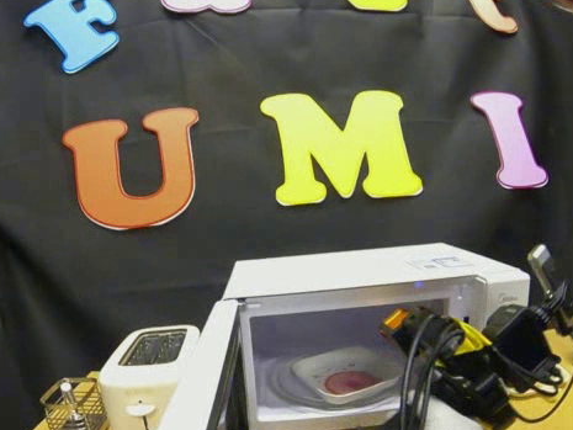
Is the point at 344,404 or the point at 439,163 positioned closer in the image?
the point at 344,404

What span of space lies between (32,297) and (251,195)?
1.845 ft

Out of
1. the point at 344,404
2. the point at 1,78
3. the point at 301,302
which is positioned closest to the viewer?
the point at 301,302

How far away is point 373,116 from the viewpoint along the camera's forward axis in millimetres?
879

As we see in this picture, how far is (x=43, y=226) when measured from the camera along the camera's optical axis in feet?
2.431

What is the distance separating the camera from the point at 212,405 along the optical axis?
197 millimetres

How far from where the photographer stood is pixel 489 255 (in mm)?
855

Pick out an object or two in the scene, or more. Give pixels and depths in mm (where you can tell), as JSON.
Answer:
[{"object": "white microwave", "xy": [382, 279], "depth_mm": 465}, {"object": "white toaster", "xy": [144, 387], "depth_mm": 382}, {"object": "small wire basket", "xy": [74, 412]}]

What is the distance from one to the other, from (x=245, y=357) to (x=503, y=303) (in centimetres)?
33.4

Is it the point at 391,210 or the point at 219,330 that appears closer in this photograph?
the point at 219,330

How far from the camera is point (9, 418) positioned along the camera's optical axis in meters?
0.623

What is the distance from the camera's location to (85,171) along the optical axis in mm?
775

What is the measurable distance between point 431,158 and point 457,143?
84 millimetres

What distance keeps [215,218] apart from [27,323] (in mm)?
516

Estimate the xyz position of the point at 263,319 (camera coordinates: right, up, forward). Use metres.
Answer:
(-0.027, -0.147, 0.472)

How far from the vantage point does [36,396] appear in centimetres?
71.3

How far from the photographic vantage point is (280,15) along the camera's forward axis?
0.872 meters

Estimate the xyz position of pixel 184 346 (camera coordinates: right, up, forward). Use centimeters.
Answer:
(-13.1, -19.5, 47.4)
